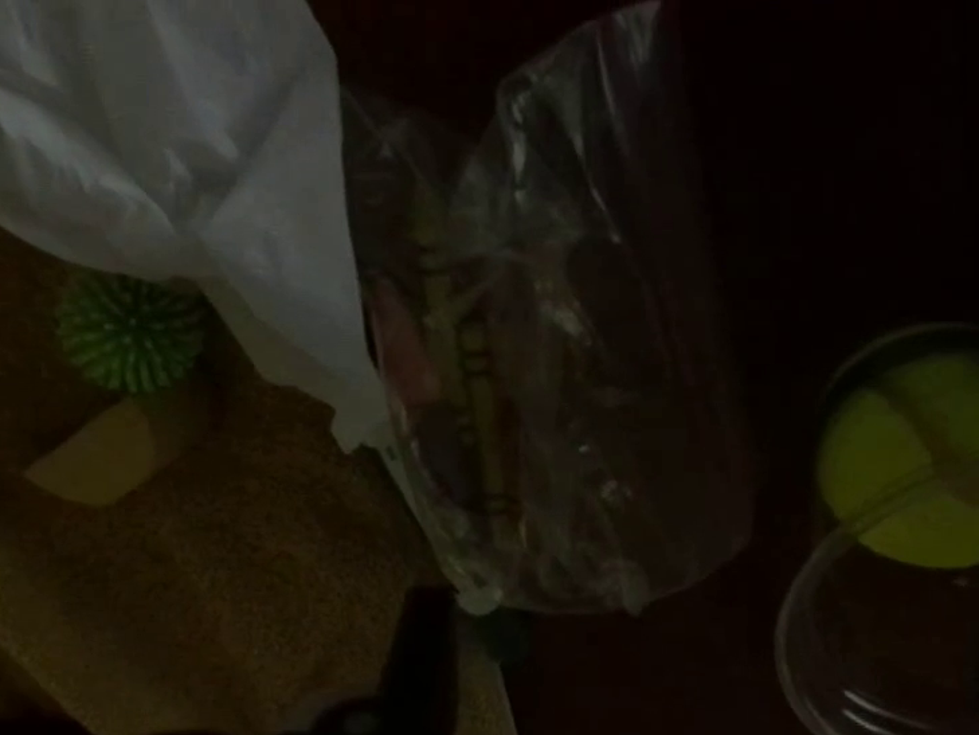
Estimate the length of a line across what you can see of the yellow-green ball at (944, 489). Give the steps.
Real span ≈ 5.6 cm
Endpoints: (944, 352), (944, 567)
Span in the image = 567 − 352 = 215 px
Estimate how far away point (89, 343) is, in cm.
26.2
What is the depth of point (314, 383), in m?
0.281
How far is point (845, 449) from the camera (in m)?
0.244
